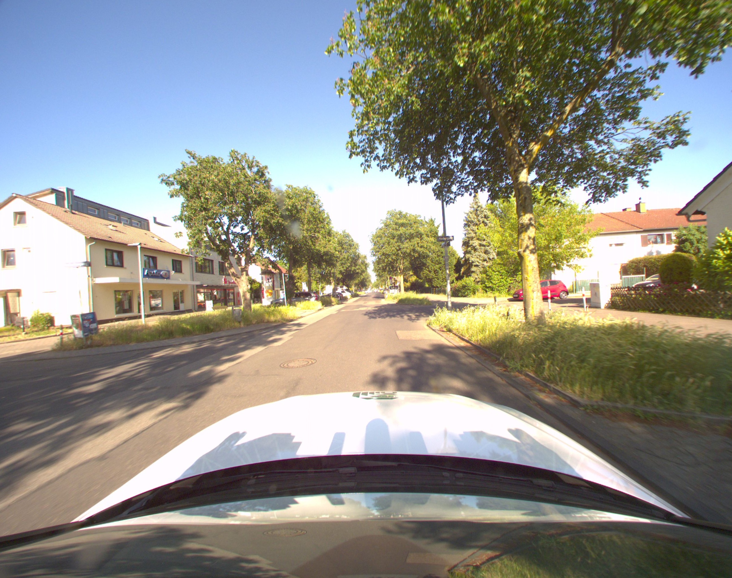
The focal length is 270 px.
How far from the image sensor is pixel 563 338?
4293 millimetres

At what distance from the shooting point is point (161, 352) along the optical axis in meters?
8.60

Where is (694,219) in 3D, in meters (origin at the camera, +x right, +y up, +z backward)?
(12.11, 2.50, -10.25)

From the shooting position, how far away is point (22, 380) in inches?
241

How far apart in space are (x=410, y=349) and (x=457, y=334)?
2.04 metres

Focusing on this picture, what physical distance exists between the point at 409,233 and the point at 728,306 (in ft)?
91.0

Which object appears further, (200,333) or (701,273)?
(200,333)

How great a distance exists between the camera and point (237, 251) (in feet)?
62.0

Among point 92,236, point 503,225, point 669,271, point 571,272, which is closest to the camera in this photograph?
point 669,271

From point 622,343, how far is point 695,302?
6860 mm

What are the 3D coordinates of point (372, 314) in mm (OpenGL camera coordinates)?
(64, -1616, -16537)

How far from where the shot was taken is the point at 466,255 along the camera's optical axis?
45.0 m

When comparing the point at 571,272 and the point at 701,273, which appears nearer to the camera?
the point at 701,273

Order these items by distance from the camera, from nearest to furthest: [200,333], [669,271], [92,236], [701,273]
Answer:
[701,273]
[200,333]
[669,271]
[92,236]

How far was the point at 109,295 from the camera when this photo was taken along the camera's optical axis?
20496 millimetres

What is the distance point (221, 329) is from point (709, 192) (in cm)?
1968

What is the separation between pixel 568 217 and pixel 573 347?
854 inches

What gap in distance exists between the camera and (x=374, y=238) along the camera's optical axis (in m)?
36.3

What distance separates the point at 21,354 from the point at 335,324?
37.1 feet

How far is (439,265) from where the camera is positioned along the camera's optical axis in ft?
136

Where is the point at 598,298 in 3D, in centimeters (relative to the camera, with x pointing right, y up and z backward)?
(940, -47, -1134)

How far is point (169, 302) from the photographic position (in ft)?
88.1

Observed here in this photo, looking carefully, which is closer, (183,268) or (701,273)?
(701,273)
